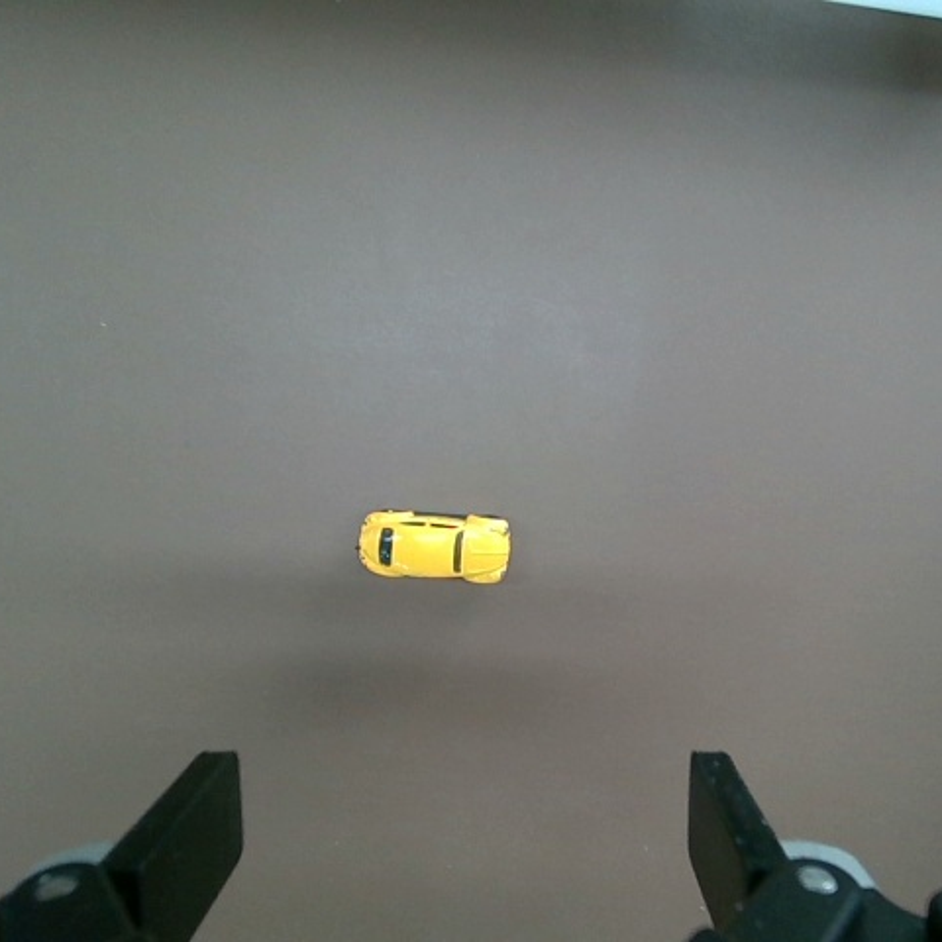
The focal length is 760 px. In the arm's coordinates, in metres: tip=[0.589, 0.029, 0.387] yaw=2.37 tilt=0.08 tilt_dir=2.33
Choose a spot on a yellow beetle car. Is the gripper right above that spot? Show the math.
Yellow beetle car: pixel (418, 544)
Going straight down, the gripper lands at: (456, 519)
Gap right in the picture ≈ -0.026 m
Gap up in the picture ≈ -0.014 m
Picture right, in the arm's axes = (cos(yaw), sin(yaw)) = (cos(2.37), sin(2.37)) = (-0.717, 0.697)
Picture up, in the arm's axes = (-sin(yaw), cos(yaw)) = (-0.697, -0.717)
Move = gap right × picture right + gap up × picture up = -0.026 × (-0.717, 0.697) + (-0.014) × (-0.697, -0.717) = (0.028, -0.008) m
Goal = tip + move = (0.589, 0.029) + (0.028, -0.008) = (0.617, 0.021) m
Length of the move = √(0.028² + (-0.008)²) = 0.029 m
Lined up (within 0.02 m)? 0.029 ≥ 0.02, so no
